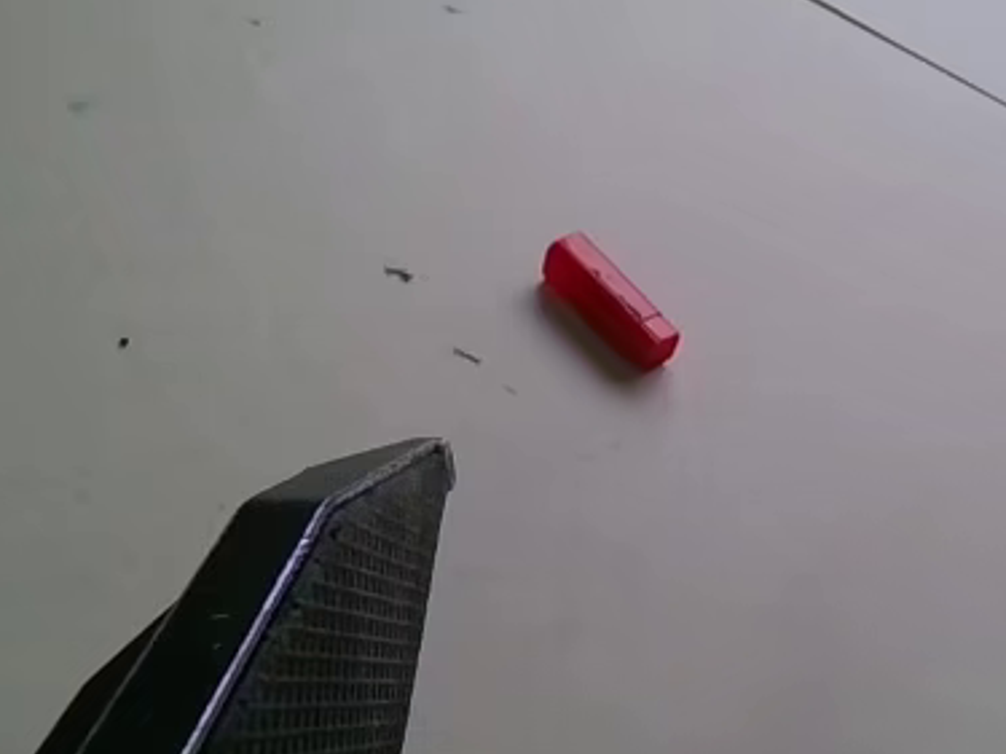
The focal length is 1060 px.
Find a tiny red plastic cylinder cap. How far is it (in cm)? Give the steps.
Location: (580, 277)
Edges: (550, 246), (664, 360)
Span in the image = √((664 - 550)² + (360 - 246)²) = 161 px
True span ≈ 3.3 cm
Distance = focal length × true span / span in the image = 1060 × 3.3 / 161 = 21.7 cm
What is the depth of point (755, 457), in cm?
20.3
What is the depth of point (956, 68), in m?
0.324
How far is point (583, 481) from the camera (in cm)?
19.0
